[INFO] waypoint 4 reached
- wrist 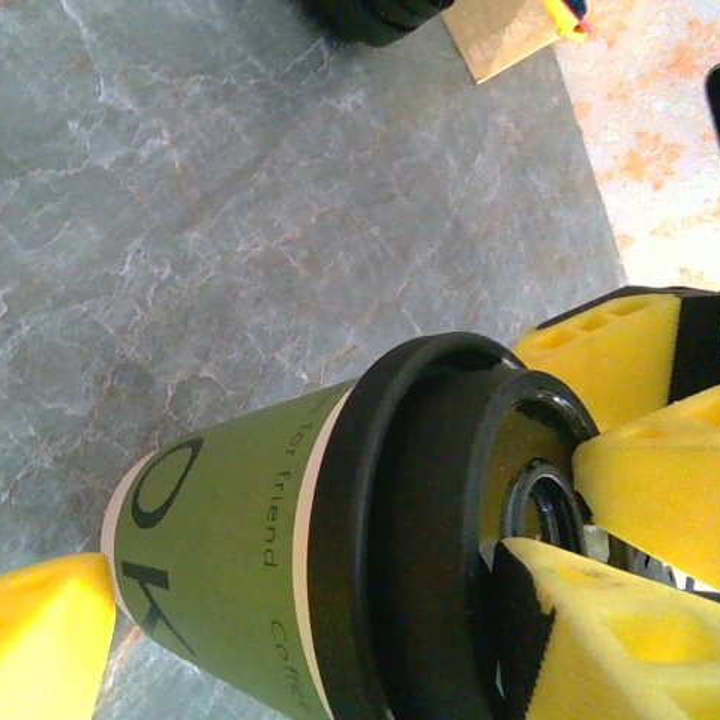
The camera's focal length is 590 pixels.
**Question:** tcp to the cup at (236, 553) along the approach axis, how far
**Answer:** approximately 1.3 cm

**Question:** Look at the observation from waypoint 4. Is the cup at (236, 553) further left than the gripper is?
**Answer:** yes

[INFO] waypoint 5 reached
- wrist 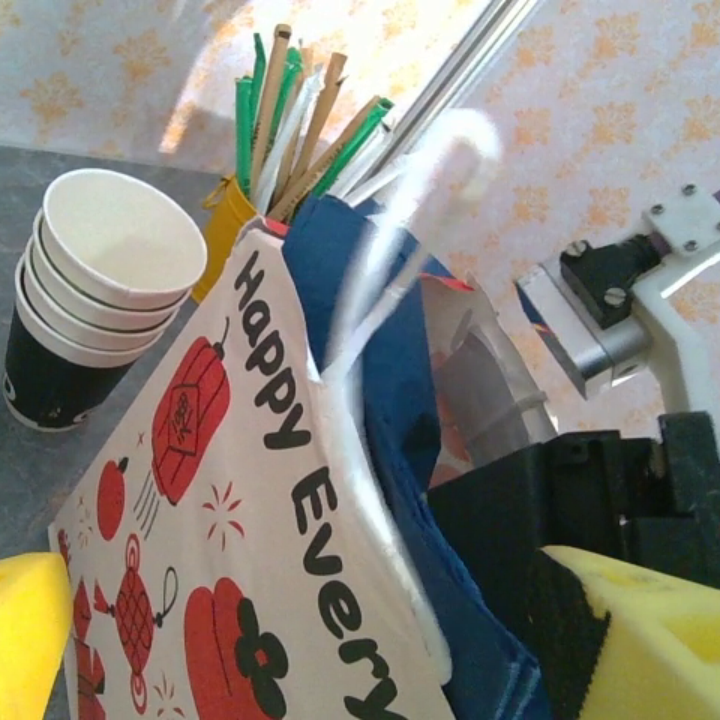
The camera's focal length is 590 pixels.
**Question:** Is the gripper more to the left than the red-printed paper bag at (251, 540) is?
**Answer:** no

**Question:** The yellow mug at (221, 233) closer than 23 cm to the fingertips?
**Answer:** no

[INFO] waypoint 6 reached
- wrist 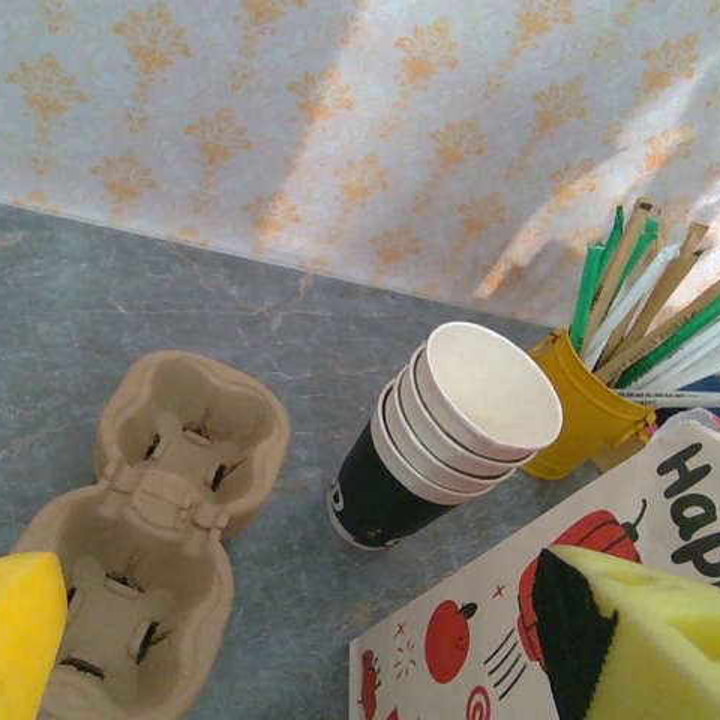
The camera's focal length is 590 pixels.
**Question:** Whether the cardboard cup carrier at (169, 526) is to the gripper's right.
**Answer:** no

